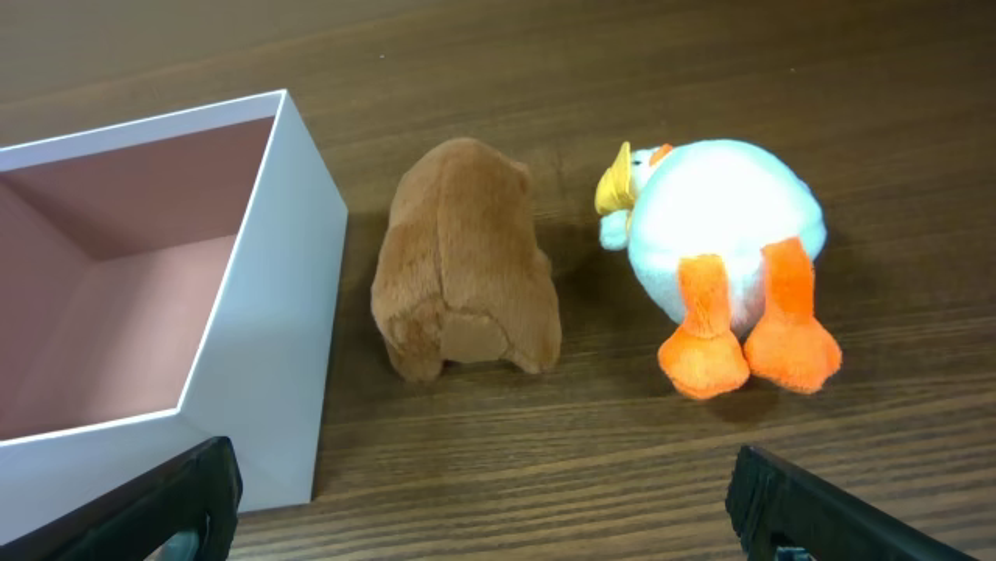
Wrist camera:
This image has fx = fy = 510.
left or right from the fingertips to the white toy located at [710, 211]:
right
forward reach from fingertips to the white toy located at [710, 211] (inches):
4.0
